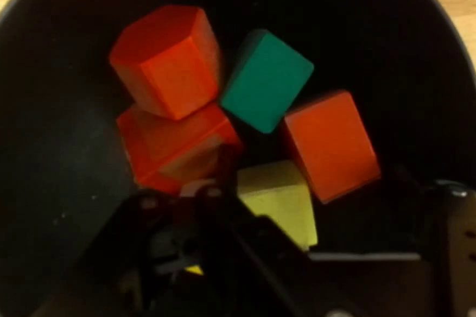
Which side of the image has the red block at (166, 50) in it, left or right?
left
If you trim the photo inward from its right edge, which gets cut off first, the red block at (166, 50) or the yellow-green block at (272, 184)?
the yellow-green block
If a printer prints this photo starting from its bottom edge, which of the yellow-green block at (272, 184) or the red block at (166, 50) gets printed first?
the yellow-green block
